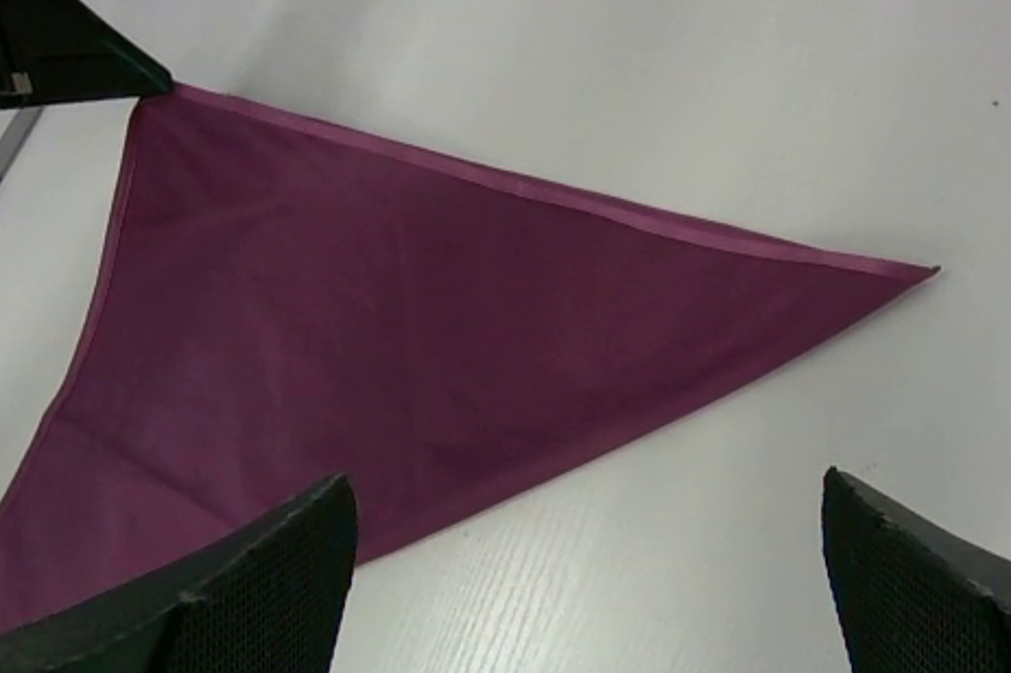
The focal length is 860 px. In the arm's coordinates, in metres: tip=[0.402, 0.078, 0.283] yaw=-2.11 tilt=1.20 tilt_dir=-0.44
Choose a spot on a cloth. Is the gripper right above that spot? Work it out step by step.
Cloth: at (330, 298)
Spot straight below the gripper: (736, 585)
Offset right in the image ≈ -0.227 m
Offset up in the image ≈ 0.171 m
Image right, in the arm's axes = (cos(yaw), sin(yaw)) = (cos(-2.11), sin(-2.11)) = (-0.513, -0.858)
Image up, in the arm's axes = (-sin(yaw), cos(yaw)) = (0.858, -0.513)
Move = offset right × image right + offset up × image up = -0.227 × (-0.513, -0.858) + 0.171 × (0.858, -0.513) = (0.263, 0.107) m
New position = tip + move = (0.402, 0.078) + (0.263, 0.107) = (0.665, 0.185) m
Distance to move = √(0.263² + 0.107²) = 0.284 m
Lined up (within 0.02 m)? 0.284 ≥ 0.02, so no
